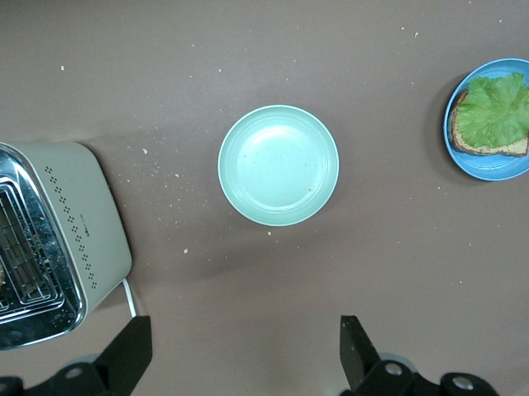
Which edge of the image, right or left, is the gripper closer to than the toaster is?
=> Right
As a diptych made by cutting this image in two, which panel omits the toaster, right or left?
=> Right
